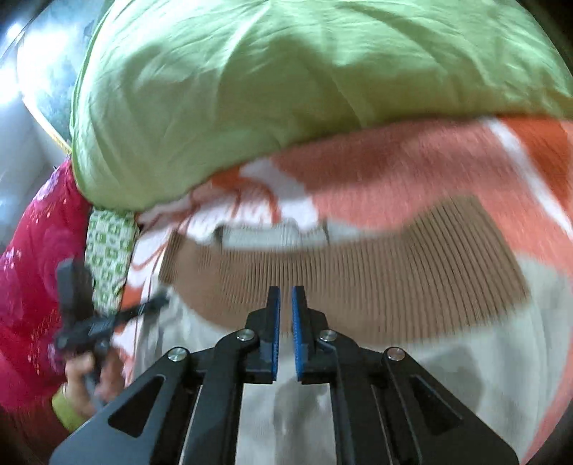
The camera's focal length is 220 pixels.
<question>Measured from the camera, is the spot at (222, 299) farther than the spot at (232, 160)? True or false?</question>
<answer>false</answer>
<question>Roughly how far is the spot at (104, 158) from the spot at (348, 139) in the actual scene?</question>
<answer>I'd say 41.9 cm.</answer>
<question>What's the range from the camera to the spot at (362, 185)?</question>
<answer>Approximately 17.5 cm.</answer>
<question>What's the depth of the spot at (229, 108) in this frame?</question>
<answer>That's 18.7 cm.</answer>
